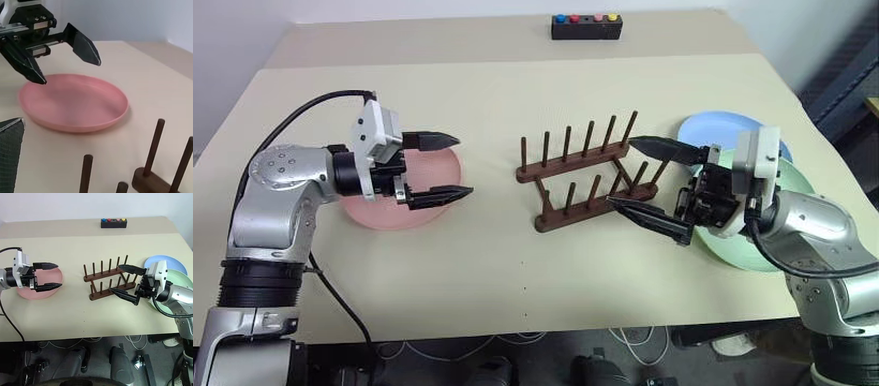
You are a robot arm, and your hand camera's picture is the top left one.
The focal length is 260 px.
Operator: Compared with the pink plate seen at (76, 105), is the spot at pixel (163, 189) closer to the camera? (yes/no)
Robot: Yes
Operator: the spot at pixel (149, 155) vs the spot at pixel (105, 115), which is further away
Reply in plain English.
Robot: The spot at pixel (105, 115) is the farther one.
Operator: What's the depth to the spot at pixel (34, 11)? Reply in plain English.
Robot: It's 31.3cm away.
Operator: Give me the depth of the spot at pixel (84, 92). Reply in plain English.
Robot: It's roughly 48.9cm from the lens.
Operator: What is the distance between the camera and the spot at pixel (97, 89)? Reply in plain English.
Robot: Estimated at 49.6cm.
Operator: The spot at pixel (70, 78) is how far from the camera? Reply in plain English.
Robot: The spot at pixel (70, 78) sits about 50.5cm away.
